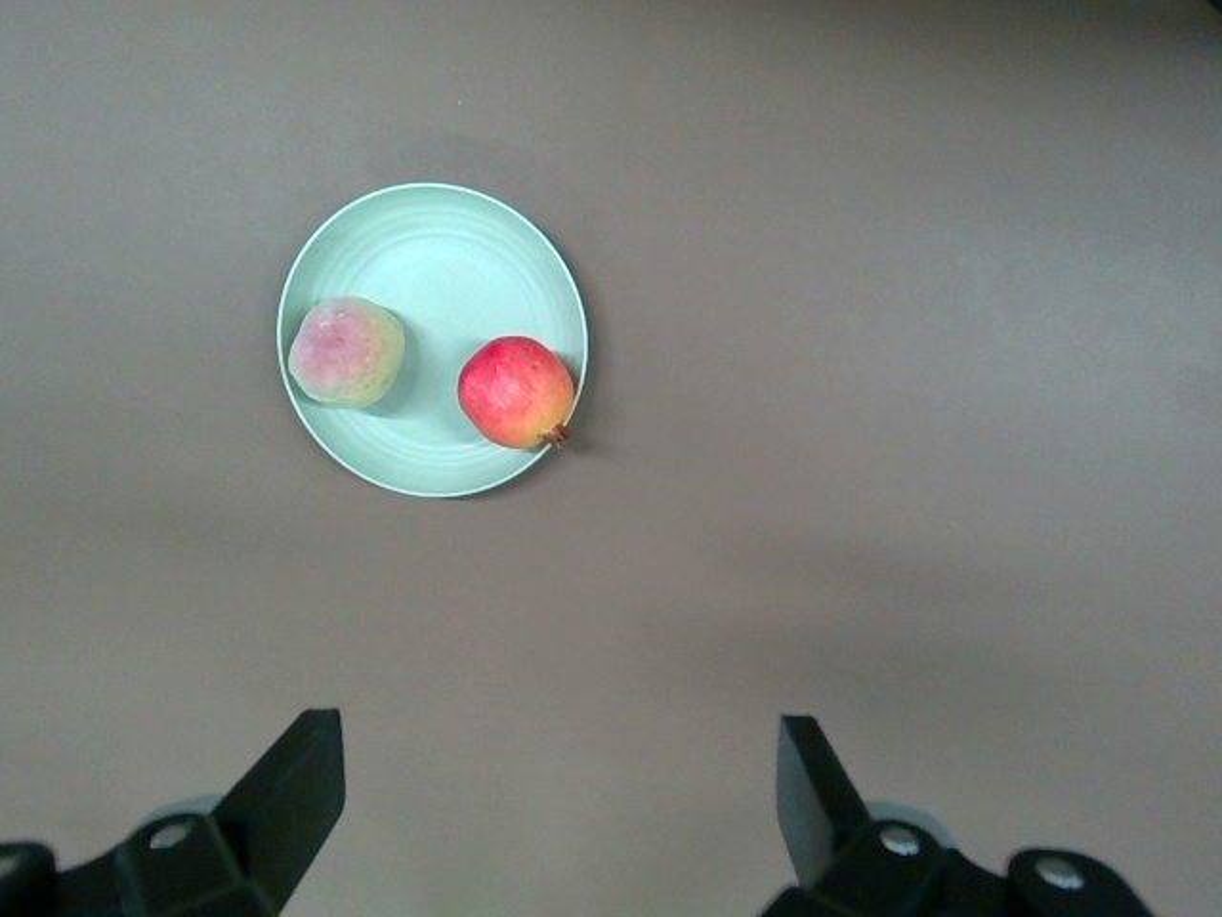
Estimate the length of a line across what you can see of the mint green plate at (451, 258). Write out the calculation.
Physical span ≈ 22.6 cm
Edges: (432, 184), (432, 495)
Span in the image = 495 − 184 = 311 px
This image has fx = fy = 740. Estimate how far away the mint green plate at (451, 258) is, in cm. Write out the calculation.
Distance from the camera = focal length × physical span / span in the image = 740 × 22.6 / 311 = 53.8 cm
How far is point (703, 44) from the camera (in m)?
0.528
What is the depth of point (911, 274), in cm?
55.1
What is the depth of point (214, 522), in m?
0.585
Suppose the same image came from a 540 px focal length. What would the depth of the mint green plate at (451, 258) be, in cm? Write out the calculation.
Distance from the camera = focal length × physical span / span in the image = 540 × 22.6 / 311 = 39.2 cm
